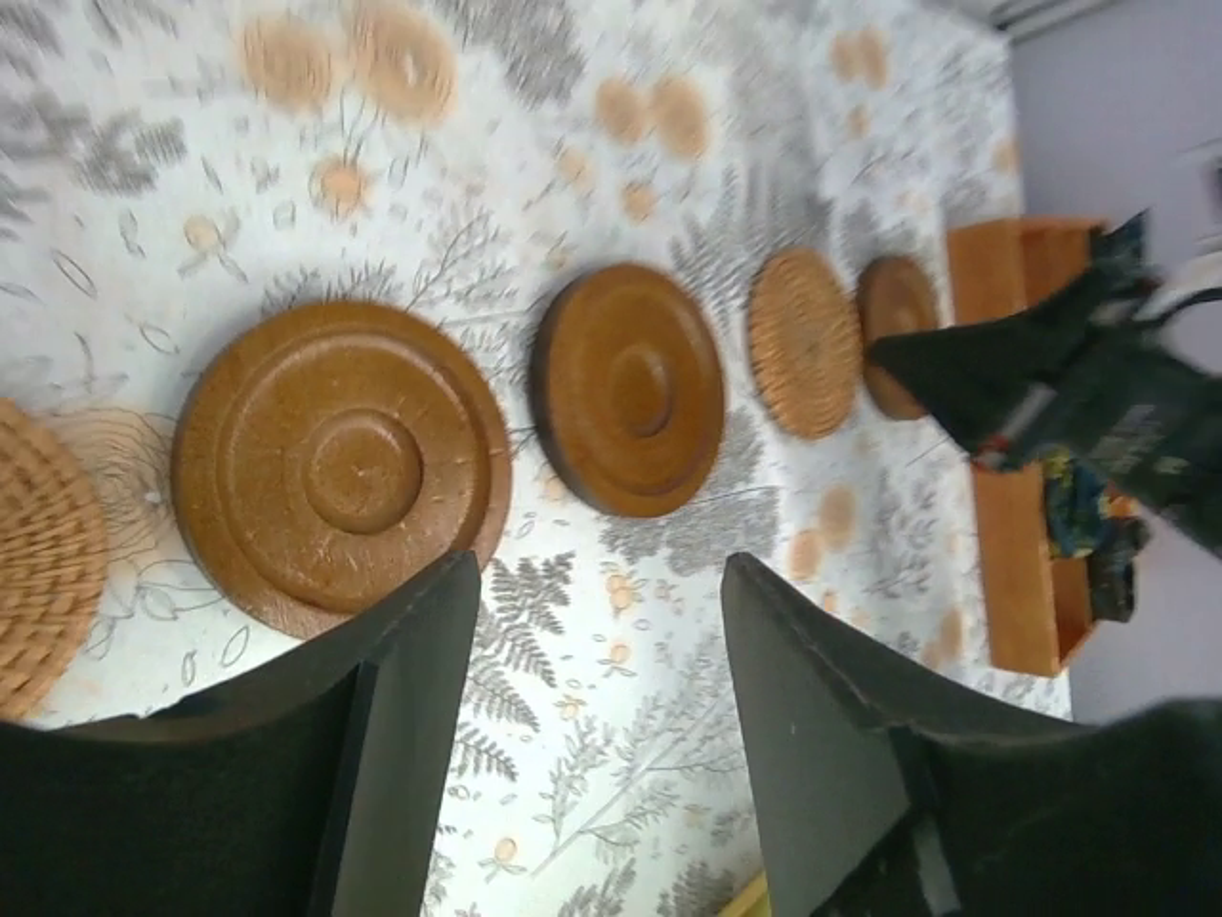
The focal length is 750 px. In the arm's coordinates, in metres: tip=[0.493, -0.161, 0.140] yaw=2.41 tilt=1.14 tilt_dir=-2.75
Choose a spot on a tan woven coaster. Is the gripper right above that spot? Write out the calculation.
Tan woven coaster: at (804, 329)
Going straight down, the gripper lands at: (348, 549)
Error right in the image ≈ 0.254 m
Error up in the image ≈ 0.118 m
Image right, in the arm's axes = (cos(yaw), sin(yaw)) = (cos(2.41), sin(2.41)) = (-0.744, 0.668)
Image up, in the arm's axes = (-sin(yaw), cos(yaw)) = (-0.668, -0.744)
Move = error right × image right + error up × image up = 0.254 × (-0.744, 0.668) + 0.118 × (-0.668, -0.744) = (-0.268, 0.082) m
Goal = tip + move = (0.493, -0.161) + (-0.268, 0.082) = (0.225, -0.079) m
Distance to move = √((-0.268)² + 0.082²) = 0.280 m
Lined up (within 0.02 m)? 0.280 ≥ 0.02, so no
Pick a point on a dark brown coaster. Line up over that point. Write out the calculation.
Dark brown coaster: at (898, 300)
Going straight down, the gripper lands at: (348, 549)
Error right in the image ≈ 0.356 m
Error up in the image ≈ 0.156 m
Image right, in the arm's axes = (cos(yaw), sin(yaw)) = (cos(2.41), sin(2.41)) = (-0.744, 0.668)
Image up, in the arm's axes = (-sin(yaw), cos(yaw)) = (-0.668, -0.744)
Move = error right × image right + error up × image up = 0.356 × (-0.744, 0.668) + 0.156 × (-0.668, -0.744) = (-0.369, 0.122) m
Goal = tip + move = (0.493, -0.161) + (-0.369, 0.122) = (0.124, -0.039) m
Distance to move = √((-0.369)² + 0.122²) = 0.389 m
Lined up already (within 0.02 m)? 0.389 ≥ 0.02, so no
